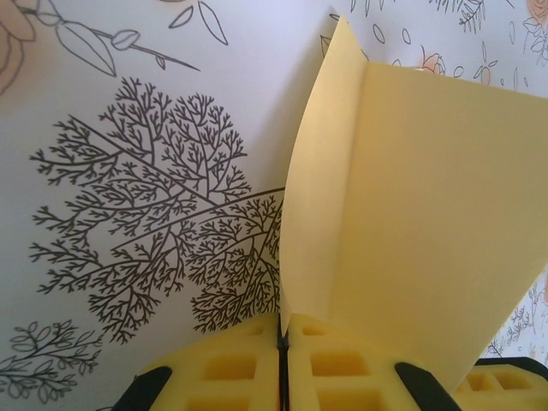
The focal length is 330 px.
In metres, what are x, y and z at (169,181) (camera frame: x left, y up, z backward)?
(0.025, 0.006, -0.079)

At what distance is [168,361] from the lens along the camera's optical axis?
65 mm

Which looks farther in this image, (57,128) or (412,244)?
(412,244)

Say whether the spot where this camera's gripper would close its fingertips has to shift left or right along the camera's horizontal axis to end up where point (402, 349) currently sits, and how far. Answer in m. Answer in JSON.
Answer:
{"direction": "right", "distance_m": 0.036}

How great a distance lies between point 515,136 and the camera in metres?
0.09

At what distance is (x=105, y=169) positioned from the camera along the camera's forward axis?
2.77 inches

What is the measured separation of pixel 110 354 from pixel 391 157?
9.3cm

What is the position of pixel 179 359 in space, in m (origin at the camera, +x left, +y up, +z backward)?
(0.019, -0.031, -0.066)

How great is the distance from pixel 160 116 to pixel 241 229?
36 mm

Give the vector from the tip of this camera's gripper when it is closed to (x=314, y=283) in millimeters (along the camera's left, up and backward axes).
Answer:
(-10, 9, -14)

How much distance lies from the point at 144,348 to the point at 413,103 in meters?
0.10

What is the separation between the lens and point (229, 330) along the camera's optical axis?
7.8cm

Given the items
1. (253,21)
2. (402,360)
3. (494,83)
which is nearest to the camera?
(402,360)

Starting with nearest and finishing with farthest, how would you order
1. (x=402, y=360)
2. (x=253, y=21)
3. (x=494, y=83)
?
1. (x=402, y=360)
2. (x=253, y=21)
3. (x=494, y=83)

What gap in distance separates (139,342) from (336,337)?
47mm

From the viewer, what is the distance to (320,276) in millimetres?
109

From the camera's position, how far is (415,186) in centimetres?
10.1

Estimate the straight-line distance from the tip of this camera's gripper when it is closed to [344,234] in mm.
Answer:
37

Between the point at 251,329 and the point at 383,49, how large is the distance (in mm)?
100

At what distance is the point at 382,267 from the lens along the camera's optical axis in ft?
0.34

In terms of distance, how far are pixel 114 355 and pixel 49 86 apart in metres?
0.06

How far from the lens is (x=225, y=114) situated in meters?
0.08

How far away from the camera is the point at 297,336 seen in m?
0.07

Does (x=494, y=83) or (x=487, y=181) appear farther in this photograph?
(x=494, y=83)

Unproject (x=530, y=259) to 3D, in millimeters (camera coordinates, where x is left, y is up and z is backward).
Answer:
(-66, -14, -86)

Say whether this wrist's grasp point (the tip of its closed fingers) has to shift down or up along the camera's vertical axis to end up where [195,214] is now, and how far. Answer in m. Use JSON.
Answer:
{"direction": "up", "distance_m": 0.032}

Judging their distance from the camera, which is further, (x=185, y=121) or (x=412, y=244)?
(x=412, y=244)
